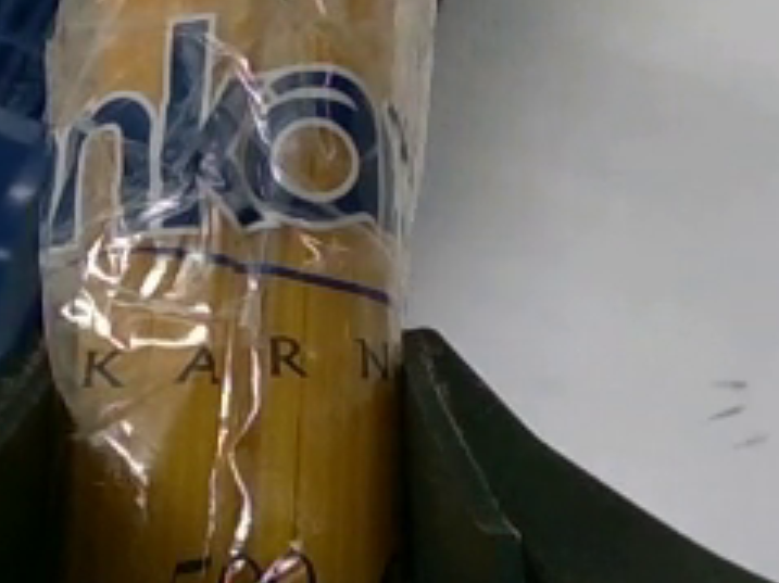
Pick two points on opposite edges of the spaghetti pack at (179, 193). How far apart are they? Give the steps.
True size: about 4.0 cm
Endpoints: (44, 189), (415, 200)
Apparent size = sqrt((415 - 44)^2 + (200 - 189)^2) = 371 px
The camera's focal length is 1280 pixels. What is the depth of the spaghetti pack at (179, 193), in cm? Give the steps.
Depth = focal length * true size / apparent size = 1280 * 4.0 / 371 = 13.8 cm
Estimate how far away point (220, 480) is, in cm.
11.7
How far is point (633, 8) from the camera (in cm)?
56.0
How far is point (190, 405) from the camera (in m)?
0.120
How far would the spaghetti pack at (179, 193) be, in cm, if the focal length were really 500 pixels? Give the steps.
Depth = focal length * true size / apparent size = 500 * 4.0 / 371 = 5.4 cm
